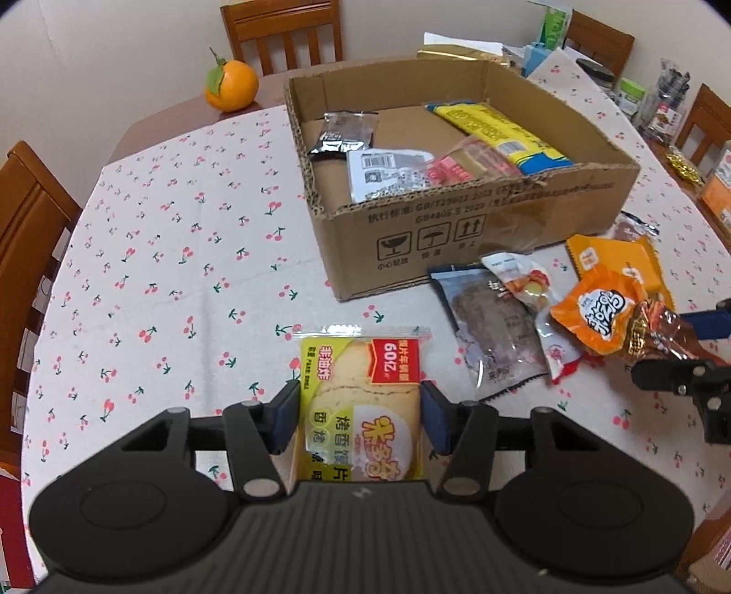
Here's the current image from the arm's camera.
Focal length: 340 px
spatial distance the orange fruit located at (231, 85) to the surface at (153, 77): 88.7 centimetres
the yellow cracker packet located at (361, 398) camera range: 14.1 centimetres
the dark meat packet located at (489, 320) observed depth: 18.6 centimetres
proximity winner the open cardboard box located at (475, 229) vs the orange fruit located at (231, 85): the open cardboard box
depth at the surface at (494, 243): 21.2 centimetres
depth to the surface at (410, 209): 16.6 centimetres
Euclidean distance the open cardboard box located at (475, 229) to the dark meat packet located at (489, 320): 5.5 centimetres
